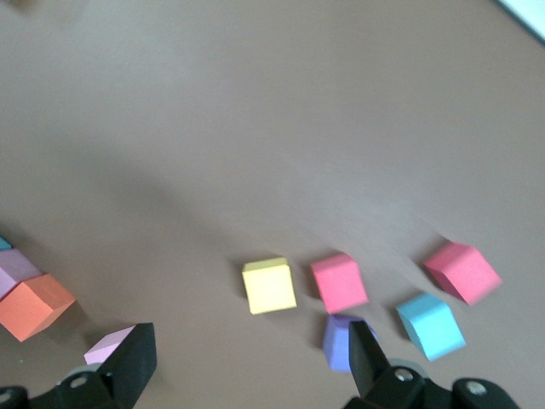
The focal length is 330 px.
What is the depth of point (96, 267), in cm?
51.4
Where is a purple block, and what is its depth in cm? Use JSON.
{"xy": [341, 339], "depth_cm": 46.1}
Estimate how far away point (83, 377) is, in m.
0.102
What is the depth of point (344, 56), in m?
0.507
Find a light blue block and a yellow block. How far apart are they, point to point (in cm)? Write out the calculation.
Light blue block: pixel (431, 325), depth ~ 46.5 cm
Yellow block: pixel (270, 285), depth ~ 45.7 cm
Offset across the image ~ 23.6 cm
Depth offset = 46.5 - 45.7 = 0.8 cm
Straight-line distance = sqrt(offset across the image**2 + depth offset**2) = sqrt(23.6**2 + 0.8**2) = 23.6 cm
